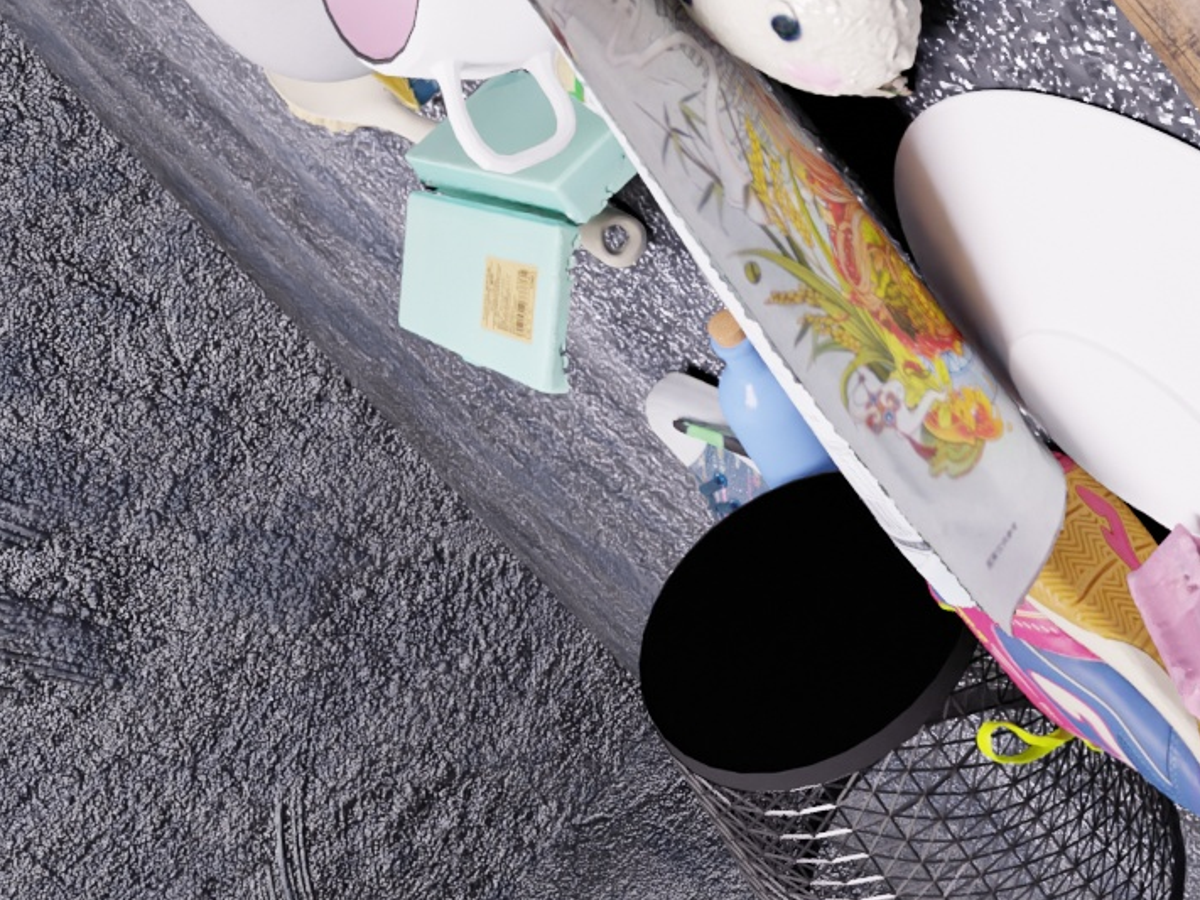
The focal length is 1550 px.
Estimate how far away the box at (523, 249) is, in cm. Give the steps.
Edges: (530, 74), (444, 349)
True size across the view ≈ 12.2 cm
Apparent size = √((530 − 444)² + (349 − 74)²) = 288 px
Depth = focal length × true size / apparent size = 1550 × 12.2 / 288 = 65.7 cm
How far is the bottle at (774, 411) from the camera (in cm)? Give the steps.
Edges: (709, 319), (813, 476)
True size across the view ≈ 9.2 cm
Apparent size = √((813 − 709)² + (476 − 319)²) = 188 px
Depth = focal length × true size / apparent size = 1550 × 9.2 / 188 = 75.9 cm
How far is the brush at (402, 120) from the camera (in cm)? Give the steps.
Edges: (265, 72), (644, 252)
True size across the view ≈ 22.3 cm
Apparent size = √((644 − 265)² + (252 − 72)²) = 420 px
Depth = focal length × true size / apparent size = 1550 × 22.3 / 420 = 82.3 cm
